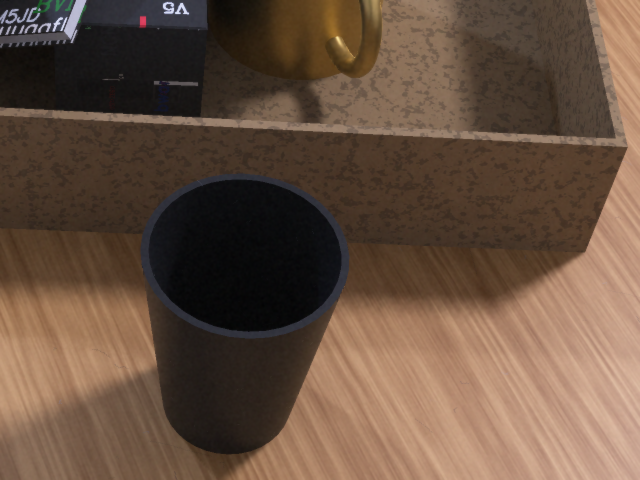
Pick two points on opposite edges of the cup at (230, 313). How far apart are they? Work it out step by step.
Actual size ≈ 7.5 cm
Edge pixels: (151, 326), (339, 297)
Size in the image = √((339 - 151)² + (326 - 297)²) = 190 px
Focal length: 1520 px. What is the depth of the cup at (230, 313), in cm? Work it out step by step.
Depth = focal length × actual size / size in the image = 1520 × 7.5 / 190 = 60.0 cm
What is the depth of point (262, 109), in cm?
75.5
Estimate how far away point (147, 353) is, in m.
0.660
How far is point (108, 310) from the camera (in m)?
0.672
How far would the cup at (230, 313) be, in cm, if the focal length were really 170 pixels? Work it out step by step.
Depth = focal length × actual size / size in the image = 170 × 7.5 / 190 = 6.7 cm
